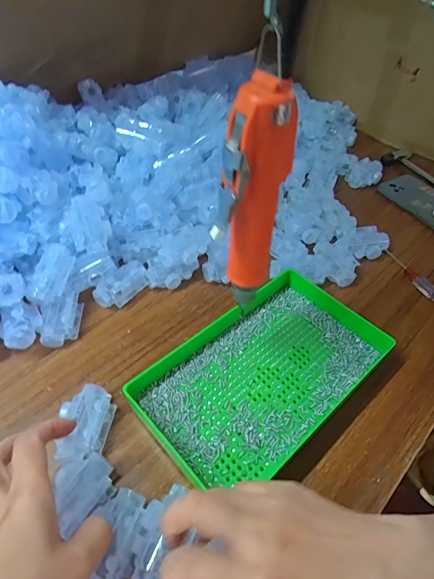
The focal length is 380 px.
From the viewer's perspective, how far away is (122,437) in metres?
0.362

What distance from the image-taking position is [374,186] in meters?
0.643

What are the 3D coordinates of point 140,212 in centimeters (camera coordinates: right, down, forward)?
(-9.8, -9.9, 49.0)

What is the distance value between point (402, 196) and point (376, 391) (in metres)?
0.360

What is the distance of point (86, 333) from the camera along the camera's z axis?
0.439m

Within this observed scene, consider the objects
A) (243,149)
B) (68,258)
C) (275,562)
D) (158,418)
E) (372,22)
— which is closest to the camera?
(275,562)

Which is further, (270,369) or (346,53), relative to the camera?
(346,53)

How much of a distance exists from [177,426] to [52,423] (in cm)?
12.0

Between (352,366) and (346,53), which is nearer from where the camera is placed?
(352,366)

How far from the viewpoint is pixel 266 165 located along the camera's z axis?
0.252 meters

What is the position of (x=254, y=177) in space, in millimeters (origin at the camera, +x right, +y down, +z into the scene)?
(25, -74, 252)

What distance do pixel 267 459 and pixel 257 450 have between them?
0.039ft

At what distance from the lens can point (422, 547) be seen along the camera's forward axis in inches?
8.13

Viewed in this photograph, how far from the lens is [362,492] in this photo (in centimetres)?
33.7

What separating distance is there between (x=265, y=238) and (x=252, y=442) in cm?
18.8

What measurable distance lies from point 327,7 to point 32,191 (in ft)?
2.033

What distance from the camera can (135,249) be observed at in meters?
0.488

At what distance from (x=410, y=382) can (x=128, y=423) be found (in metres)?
0.299

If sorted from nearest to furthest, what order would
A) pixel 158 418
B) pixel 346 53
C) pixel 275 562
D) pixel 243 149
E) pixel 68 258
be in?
pixel 275 562, pixel 243 149, pixel 158 418, pixel 68 258, pixel 346 53

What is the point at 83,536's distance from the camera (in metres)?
0.228

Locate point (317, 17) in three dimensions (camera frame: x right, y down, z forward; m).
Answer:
(0.188, -0.509, 0.712)

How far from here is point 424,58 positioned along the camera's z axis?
27.42 inches

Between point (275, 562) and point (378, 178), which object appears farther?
point (378, 178)
